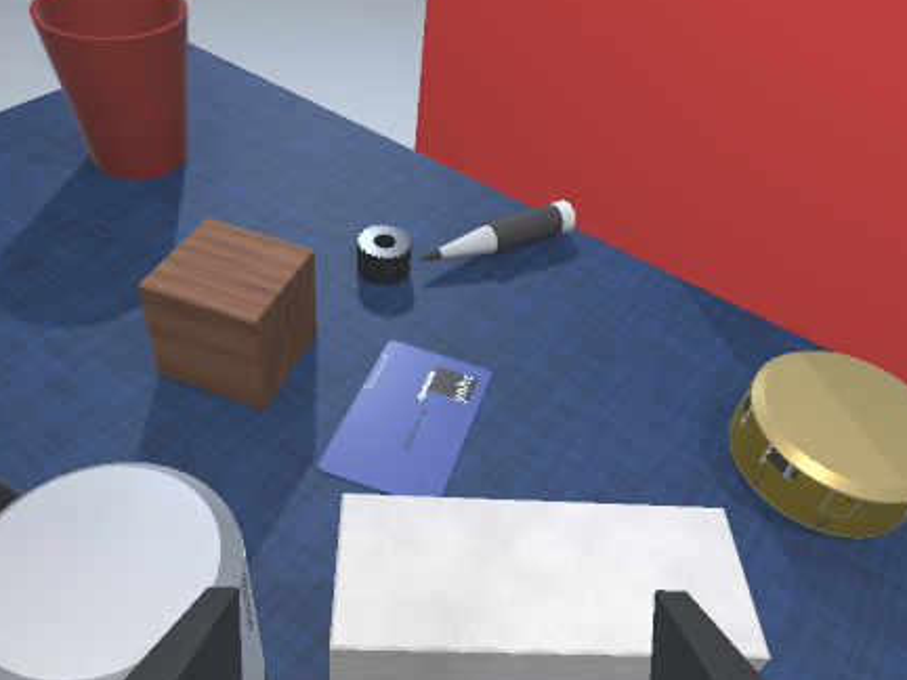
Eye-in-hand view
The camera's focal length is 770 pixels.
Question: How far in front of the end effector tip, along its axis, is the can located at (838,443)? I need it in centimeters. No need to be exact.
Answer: 20

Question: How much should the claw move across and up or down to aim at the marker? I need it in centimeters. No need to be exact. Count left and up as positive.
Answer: (-3, 8)

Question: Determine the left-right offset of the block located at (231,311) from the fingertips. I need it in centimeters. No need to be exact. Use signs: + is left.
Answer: 9

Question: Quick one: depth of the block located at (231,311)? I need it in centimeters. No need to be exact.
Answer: 31

